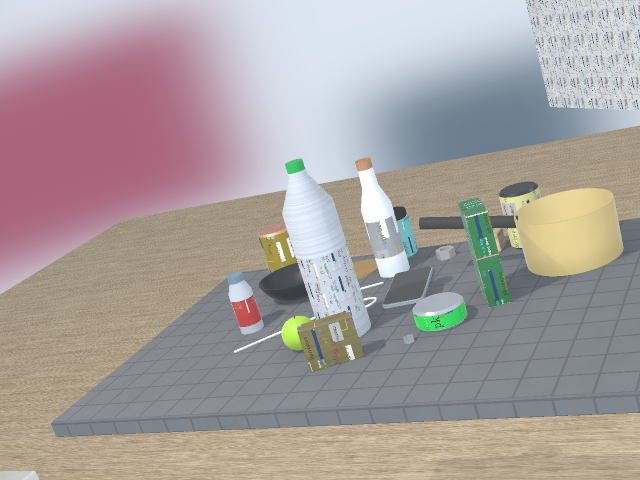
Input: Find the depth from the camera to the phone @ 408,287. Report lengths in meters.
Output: approx. 1.74 m
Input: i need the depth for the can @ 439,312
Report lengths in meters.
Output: approx. 1.52 m
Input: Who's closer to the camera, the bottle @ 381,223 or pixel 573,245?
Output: pixel 573,245
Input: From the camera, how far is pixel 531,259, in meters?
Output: approx. 1.64 m
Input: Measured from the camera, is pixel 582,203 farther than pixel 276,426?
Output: yes
